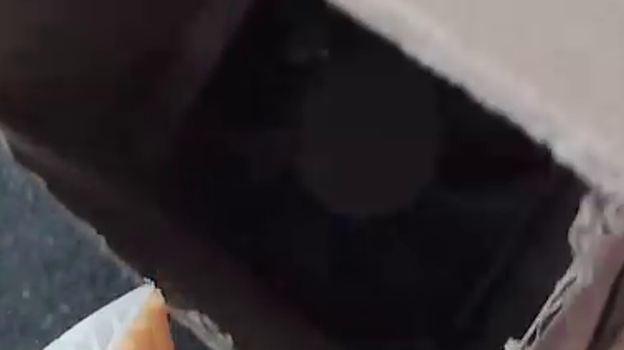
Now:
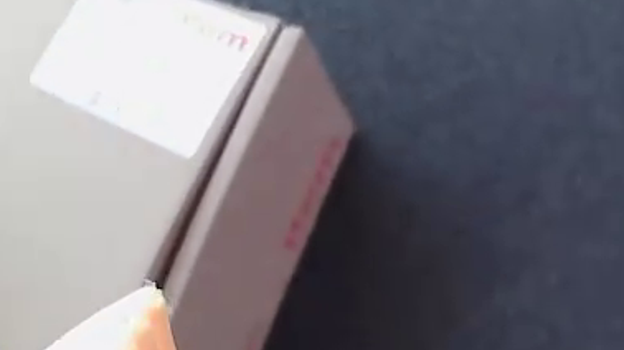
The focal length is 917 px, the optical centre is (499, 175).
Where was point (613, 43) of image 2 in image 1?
out of view
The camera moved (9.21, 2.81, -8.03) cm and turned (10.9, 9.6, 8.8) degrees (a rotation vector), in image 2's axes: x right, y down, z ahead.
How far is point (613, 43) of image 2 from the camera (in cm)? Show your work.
Same point in image 1: out of view, so can't triangulate
Estimated depth ~ 34.8 cm
